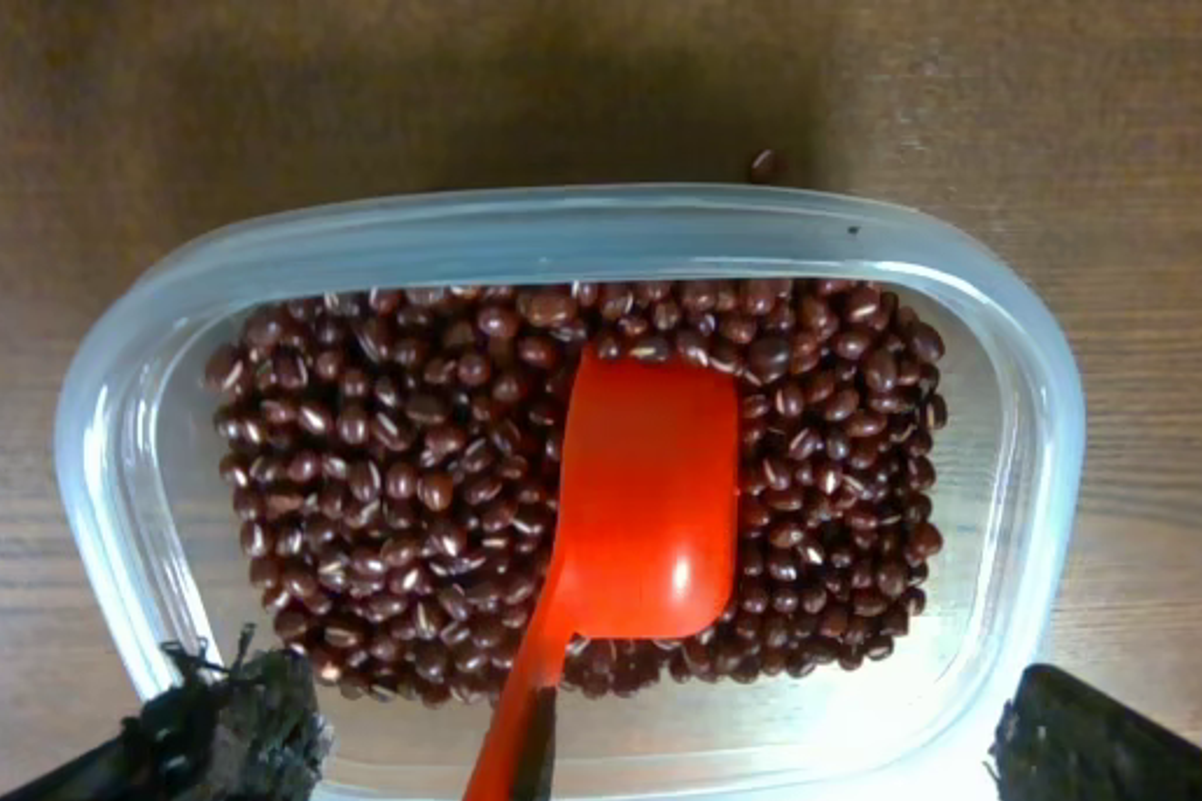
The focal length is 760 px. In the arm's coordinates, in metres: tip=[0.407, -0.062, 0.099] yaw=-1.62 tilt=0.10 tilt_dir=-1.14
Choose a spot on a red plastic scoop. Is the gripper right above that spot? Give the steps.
Red plastic scoop: at (638, 584)
Going straight down, the gripper lands at: (651, 543)
Error right in the picture ≈ -0.002 m
Error up in the picture ≈ -0.008 m
Picture right, in the arm's axes = (cos(yaw), sin(yaw)) = (cos(-1.62), sin(-1.62)) = (-0.049, -0.999)
Picture up, in the arm's axes = (-sin(yaw), cos(yaw)) = (0.999, -0.049)
Move = error right * picture right + error up * picture up = -0.002 * (-0.049, -0.999) + (-0.008) * (0.999, -0.049) = (-0.008, 0.002) m
New position = tip + move = (0.407, -0.062) + (-0.008, 0.002) = (0.399, -0.060) m
Distance to move = sqrt((-0.008)^2 + 0.002^2) = 0.008 m
Lined up (within 0.02 m)? 0.008 < 0.02, so yes
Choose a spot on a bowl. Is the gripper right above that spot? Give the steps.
Bowl: at (867, 757)
Going straight down, the gripper lands at: (651, 543)
Error right in the picture ≈ 0.044 m
Error up in the picture ≈ -0.053 m
Picture right, in the arm's axes = (cos(yaw), sin(yaw)) = (cos(-1.62), sin(-1.62)) = (-0.049, -0.999)
Picture up, in the arm's axes = (-sin(yaw), cos(yaw)) = (0.999, -0.049)
Move = error right * picture right + error up * picture up = 0.044 * (-0.049, -0.999) + (-0.053) * (0.999, -0.049) = (-0.055, -0.041) m
New position = tip + move = (0.407, -0.062) + (-0.055, -0.041) = (0.352, -0.103) m
Distance to move = sqrt((-0.055)^2 + (-0.041)^2) = 0.069 m
Lined up (within 0.02 m)? 0.069 >= 0.02, so no
